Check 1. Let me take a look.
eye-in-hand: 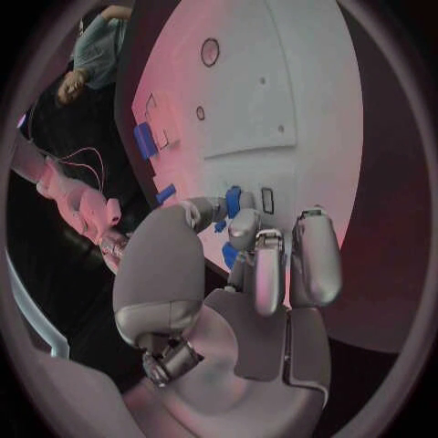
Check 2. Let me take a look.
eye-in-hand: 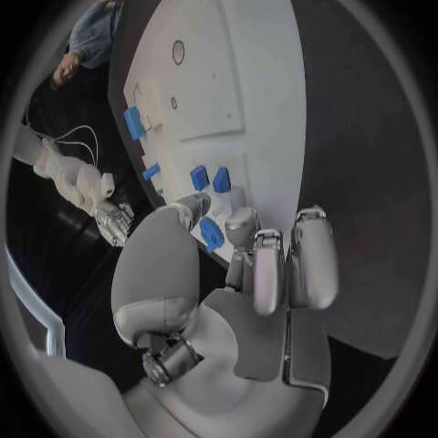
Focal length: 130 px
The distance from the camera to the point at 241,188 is 13.1 cm.
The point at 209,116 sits 10.5 cm from the camera.
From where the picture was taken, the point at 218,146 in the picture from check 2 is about 12.6 cm away.
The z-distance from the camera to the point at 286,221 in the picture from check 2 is 12.3 cm.
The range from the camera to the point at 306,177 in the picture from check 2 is 8.6 cm.
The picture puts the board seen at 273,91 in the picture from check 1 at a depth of 6.5 cm.
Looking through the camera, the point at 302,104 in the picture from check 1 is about 6.2 cm away.
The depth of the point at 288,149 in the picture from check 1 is 8.6 cm.
